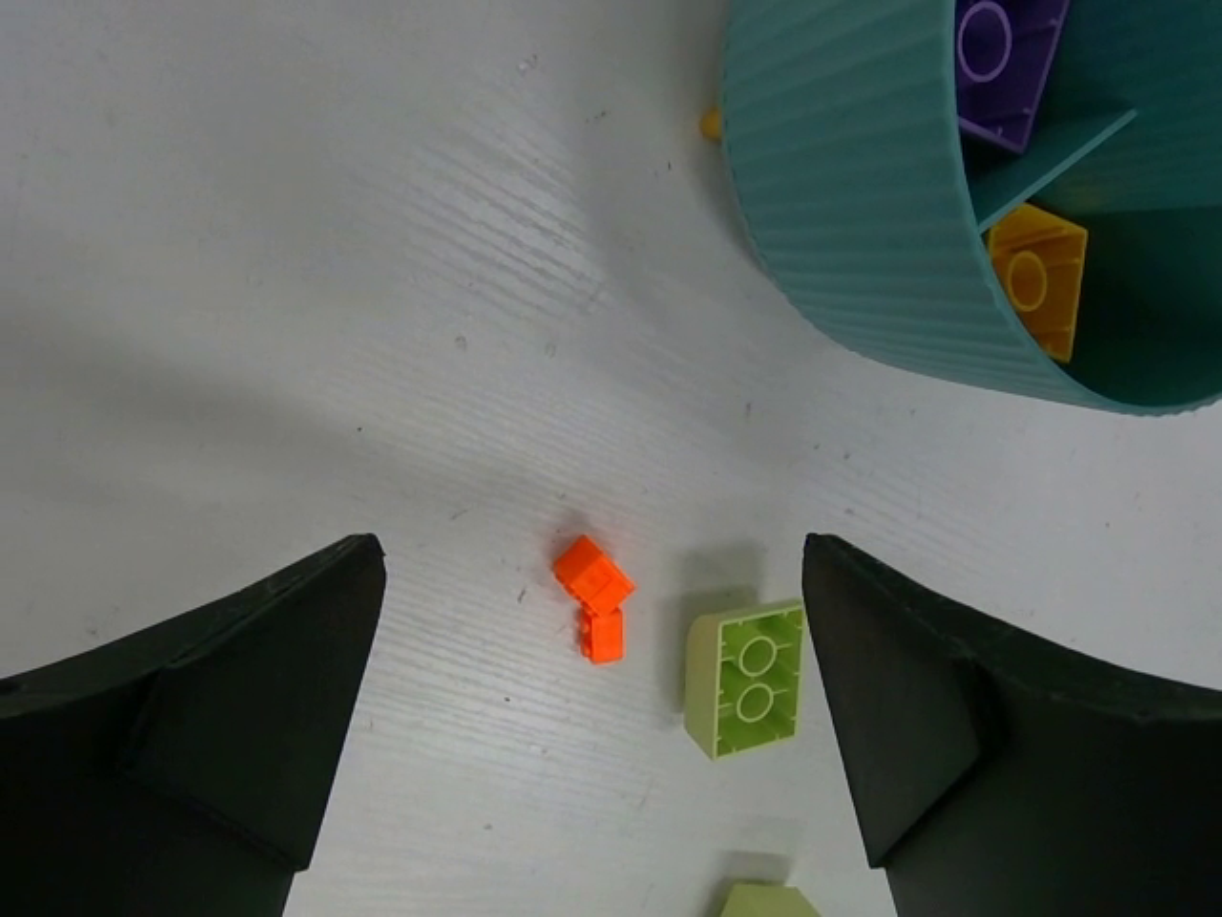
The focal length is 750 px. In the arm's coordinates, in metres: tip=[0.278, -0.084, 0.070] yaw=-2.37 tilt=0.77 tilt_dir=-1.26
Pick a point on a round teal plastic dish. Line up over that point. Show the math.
Round teal plastic dish: at (867, 214)
Spot straight below the gripper: (505, 485)
Gap right in the picture ≈ 0.059 m
Gap up in the picture ≈ 0.065 m
Picture right, in the arm's axes = (cos(yaw), sin(yaw)) = (cos(-2.37), sin(-2.37)) = (-0.717, -0.697)
Picture up, in the arm's axes = (-sin(yaw), cos(yaw)) = (0.697, -0.717)
Move = gap right × picture right + gap up × picture up = 0.059 × (-0.717, -0.697) + 0.065 × (0.697, -0.717) = (0.003, -0.088) m
Target = tip + move = (0.278, -0.084) + (0.003, -0.088) = (0.281, -0.172) m
Length of the move = √(0.003² + (-0.088)²) = 0.088 m
Lined up to begin with (within 0.02 m)? 0.088 ≥ 0.02, so no
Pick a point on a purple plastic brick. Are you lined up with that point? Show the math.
Purple plastic brick: at (1007, 39)
Spot straight below the gripper: (505, 485)
Gap right in the picture ≈ 0.075 m
Gap up in the picture ≈ 0.096 m
Picture right, in the arm's axes = (cos(yaw), sin(yaw)) = (cos(-2.37), sin(-2.37)) = (-0.717, -0.697)
Picture up, in the arm's axes = (-sin(yaw), cos(yaw)) = (0.697, -0.717)
Move = gap right × picture right + gap up × picture up = 0.075 × (-0.717, -0.697) + 0.096 × (0.697, -0.717) = (0.013, -0.121) m
Target = tip + move = (0.278, -0.084) + (0.013, -0.121) = (0.291, -0.205) m
Length of the move = √(0.013² + (-0.121)²) = 0.122 m
Lined up (within 0.02 m)? 0.122 ≥ 0.02, so no
